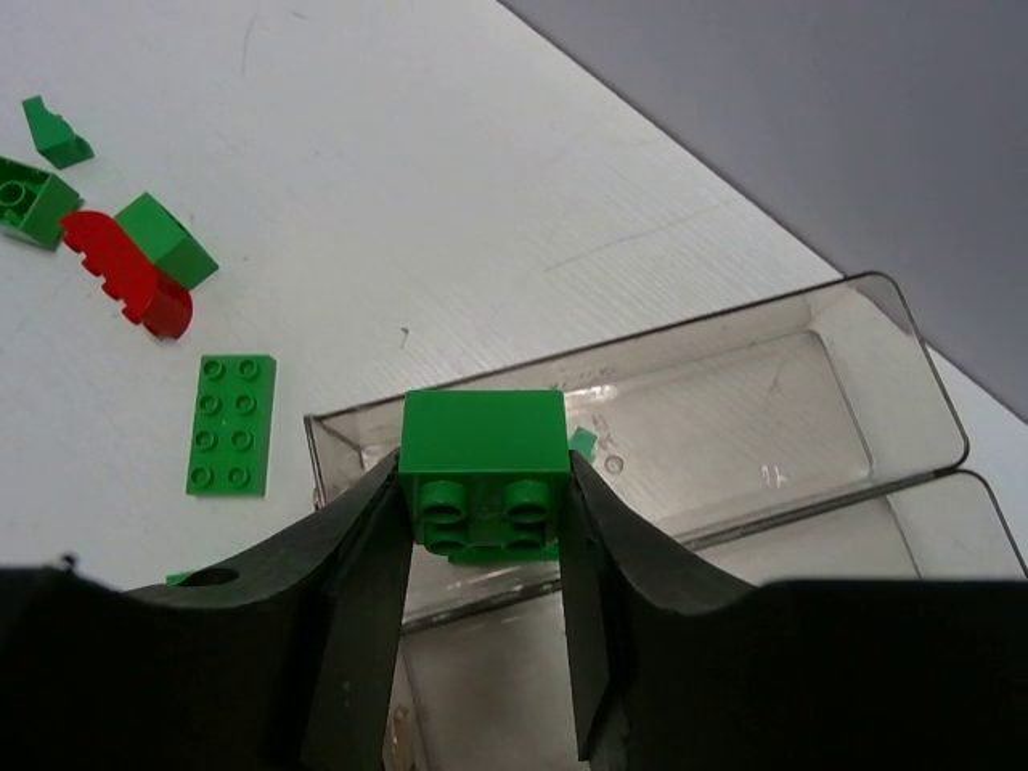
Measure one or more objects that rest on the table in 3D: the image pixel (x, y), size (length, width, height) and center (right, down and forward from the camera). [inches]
1. red toy block: [153, 299], [2.5, 0.9, 1.2], [-6.8, -2.0, 11.4] in

